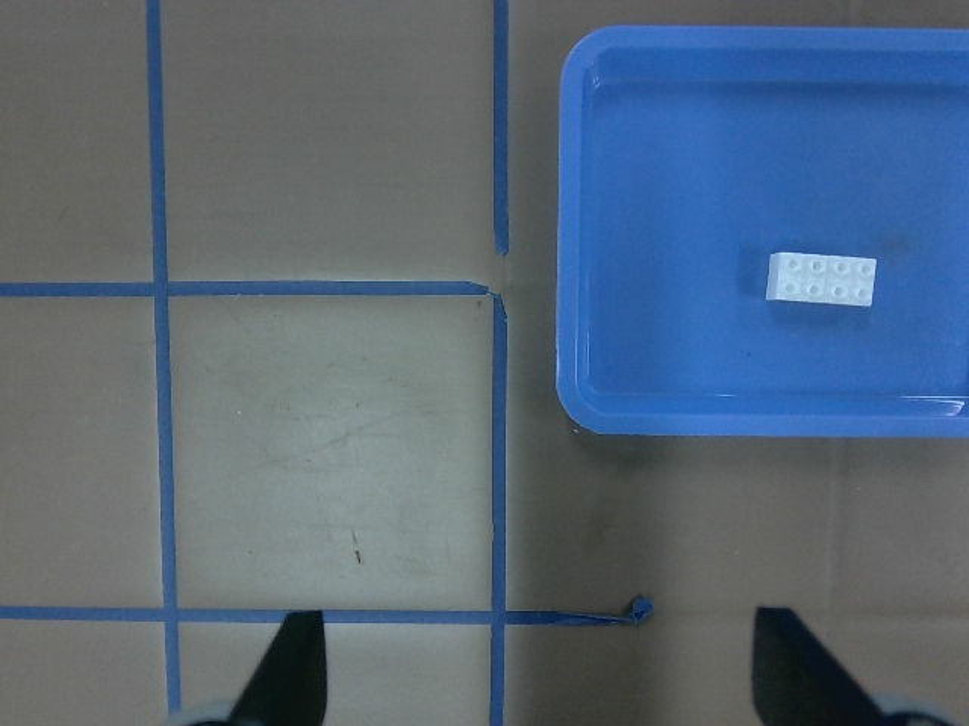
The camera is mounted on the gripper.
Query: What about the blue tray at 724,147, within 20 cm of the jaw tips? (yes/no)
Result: no
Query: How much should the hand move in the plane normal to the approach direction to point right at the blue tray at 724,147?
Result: 15.1 cm right, 17.3 cm up
